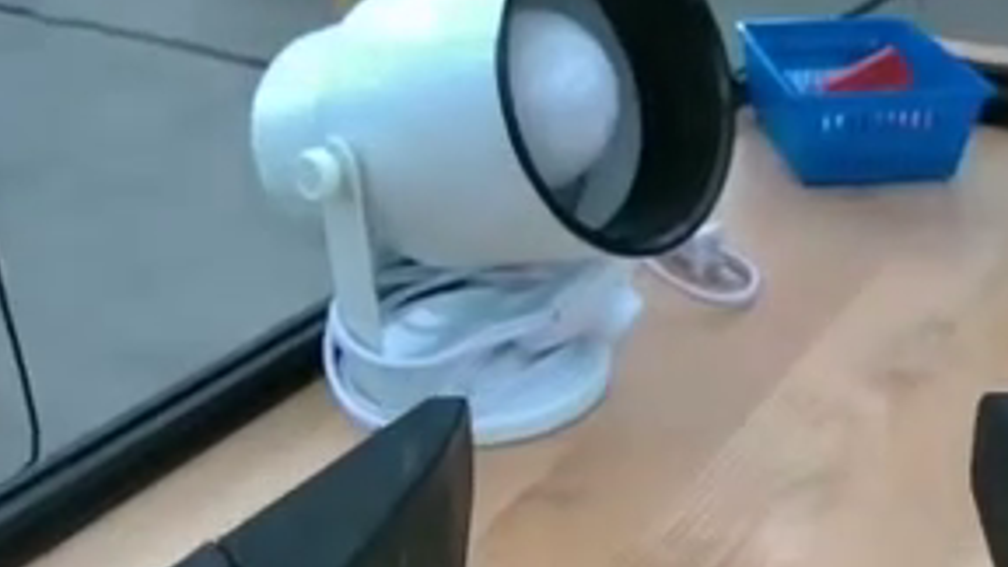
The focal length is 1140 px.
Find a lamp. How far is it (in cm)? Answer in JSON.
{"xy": [491, 120], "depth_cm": 32.1}
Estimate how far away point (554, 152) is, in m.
0.353
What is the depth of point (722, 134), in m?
0.391
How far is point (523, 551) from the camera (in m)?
0.365
